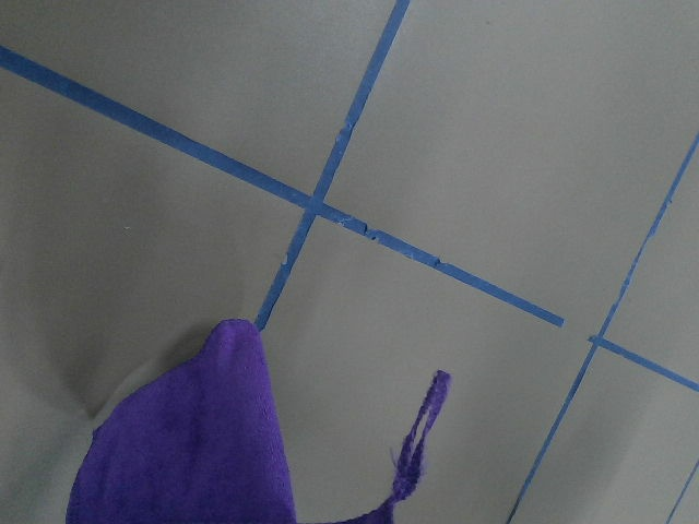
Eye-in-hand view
**Need to know the nearer one: pixel (x=654, y=213) or pixel (x=68, y=338).**
pixel (x=68, y=338)

**Guess how far pixel (x=170, y=479) is from the lens. I need it in mm. Leave out the unit.**
300

**Is pixel (x=312, y=135) or pixel (x=48, y=259) the nearer one?**
pixel (x=48, y=259)

**Range to pixel (x=447, y=161) in mm? Leave out the unit.**
413

